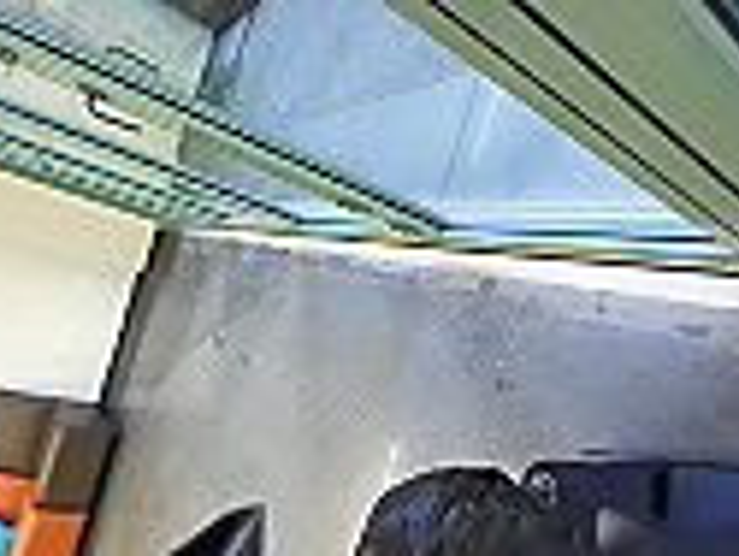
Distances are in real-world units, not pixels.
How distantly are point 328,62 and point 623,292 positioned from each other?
4.542 feet

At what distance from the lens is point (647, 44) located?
1.532ft

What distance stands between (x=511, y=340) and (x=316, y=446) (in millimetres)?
911

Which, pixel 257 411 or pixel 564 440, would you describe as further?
pixel 257 411

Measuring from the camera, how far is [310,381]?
209.1cm

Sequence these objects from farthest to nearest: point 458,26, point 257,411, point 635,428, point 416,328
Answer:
point 257,411 → point 416,328 → point 635,428 → point 458,26

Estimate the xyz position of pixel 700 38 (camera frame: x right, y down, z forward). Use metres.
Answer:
(0.273, -0.198, 0.447)

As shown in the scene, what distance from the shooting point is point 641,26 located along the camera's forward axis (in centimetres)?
44.8

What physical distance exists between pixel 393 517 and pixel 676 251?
0.787 metres

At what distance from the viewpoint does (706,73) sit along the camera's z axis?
0.486 m

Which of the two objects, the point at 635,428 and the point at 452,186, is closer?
the point at 635,428

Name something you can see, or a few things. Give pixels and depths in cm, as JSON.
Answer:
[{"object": "sill", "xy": [605, 269], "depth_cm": 121.9}]

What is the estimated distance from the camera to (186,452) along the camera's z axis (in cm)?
290.9

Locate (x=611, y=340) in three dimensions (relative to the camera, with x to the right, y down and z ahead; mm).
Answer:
(520, 134, 1160)

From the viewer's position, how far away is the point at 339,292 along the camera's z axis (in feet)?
6.916

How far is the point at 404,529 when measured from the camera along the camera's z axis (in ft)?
2.090

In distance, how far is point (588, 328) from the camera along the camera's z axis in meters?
1.212

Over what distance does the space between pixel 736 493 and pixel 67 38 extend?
51.32 inches
